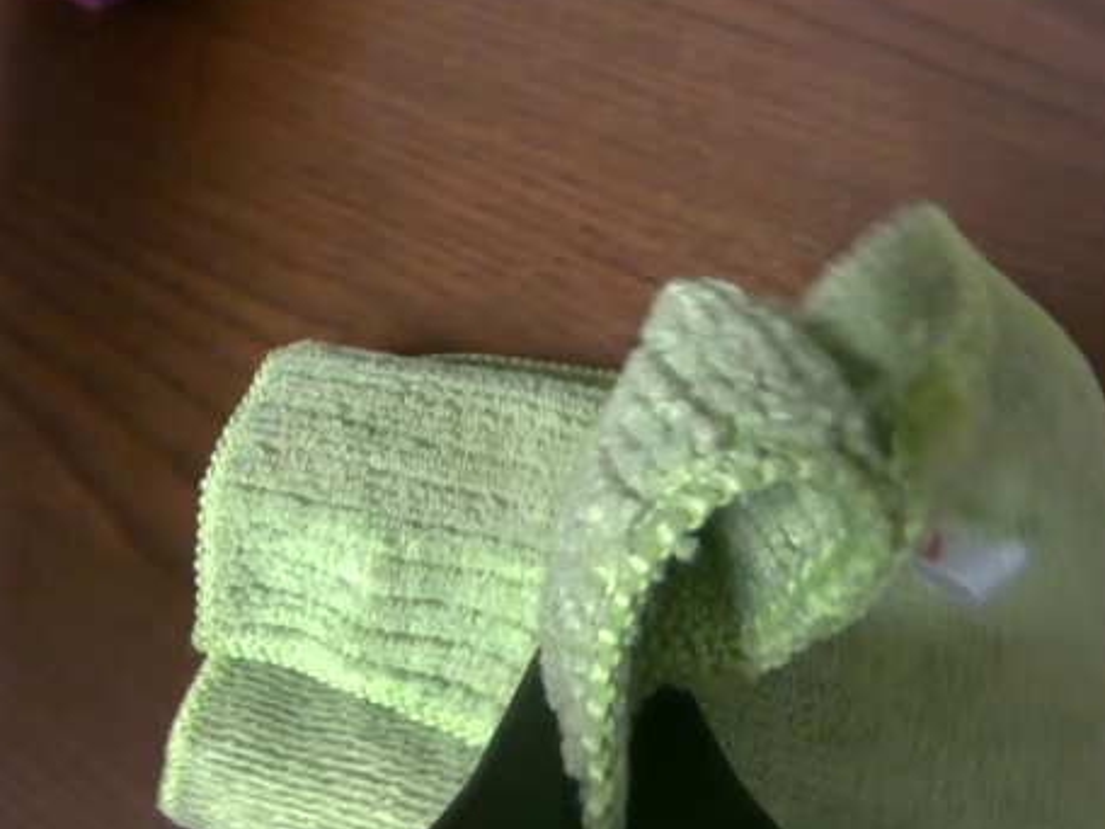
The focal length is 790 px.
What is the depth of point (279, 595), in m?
0.15
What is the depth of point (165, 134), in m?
0.23
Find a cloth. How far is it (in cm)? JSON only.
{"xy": [655, 522], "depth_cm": 6.9}
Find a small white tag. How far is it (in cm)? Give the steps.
Position in the image: (968, 568)
Endpoints: (964, 601), (974, 539)
Size in pixels = sqrt((974 - 964)**2 + (601 - 539)**2) = 63 px
True size ~ 1.1 cm
Distance = focal length * true size / size in pixels = 790 * 1.1 / 63 = 13.8 cm
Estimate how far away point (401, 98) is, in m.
0.22
